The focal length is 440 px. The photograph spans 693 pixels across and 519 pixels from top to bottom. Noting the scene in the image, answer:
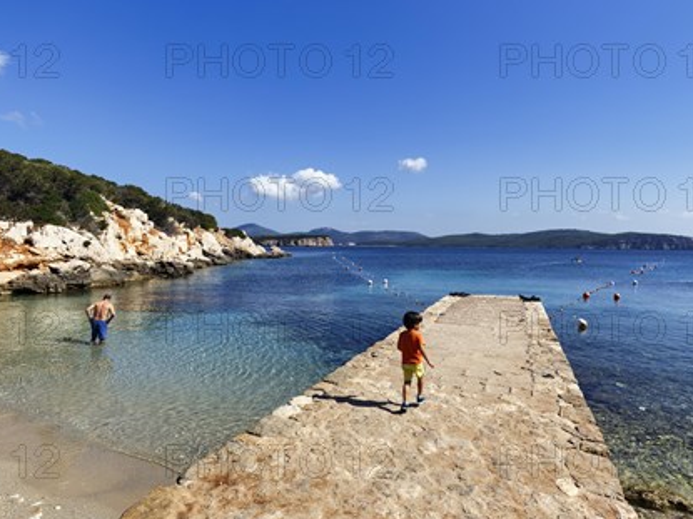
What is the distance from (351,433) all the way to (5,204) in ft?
136

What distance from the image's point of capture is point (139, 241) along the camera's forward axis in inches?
1917

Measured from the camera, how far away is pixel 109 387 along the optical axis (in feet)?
35.8

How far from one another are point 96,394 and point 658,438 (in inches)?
486

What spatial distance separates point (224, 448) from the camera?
665cm

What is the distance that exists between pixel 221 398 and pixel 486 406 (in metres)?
5.99

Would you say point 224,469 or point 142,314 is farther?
point 142,314

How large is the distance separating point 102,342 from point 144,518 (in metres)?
12.1

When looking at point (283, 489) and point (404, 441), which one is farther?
point (404, 441)

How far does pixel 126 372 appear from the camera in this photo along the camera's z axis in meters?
12.2

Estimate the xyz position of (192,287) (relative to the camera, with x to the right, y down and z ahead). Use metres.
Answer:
(-12.63, 2.30, 35.48)

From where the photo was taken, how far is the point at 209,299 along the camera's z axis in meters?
29.1

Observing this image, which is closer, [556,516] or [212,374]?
[556,516]

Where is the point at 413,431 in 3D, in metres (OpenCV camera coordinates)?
(1.07, 2.79, 7.33)

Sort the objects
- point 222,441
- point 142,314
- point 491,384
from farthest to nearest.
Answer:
point 142,314
point 491,384
point 222,441

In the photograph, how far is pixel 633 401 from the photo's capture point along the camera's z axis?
11.4 meters

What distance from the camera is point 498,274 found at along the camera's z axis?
6018 cm

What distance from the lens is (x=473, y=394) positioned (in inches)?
356

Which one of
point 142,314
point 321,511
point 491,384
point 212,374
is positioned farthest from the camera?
point 142,314

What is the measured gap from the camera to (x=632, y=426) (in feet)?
32.3

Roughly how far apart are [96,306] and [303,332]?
8.02 m

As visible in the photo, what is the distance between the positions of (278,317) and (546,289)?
27.7 metres

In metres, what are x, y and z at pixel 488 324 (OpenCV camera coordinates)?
(5.27, 2.42, 16.77)
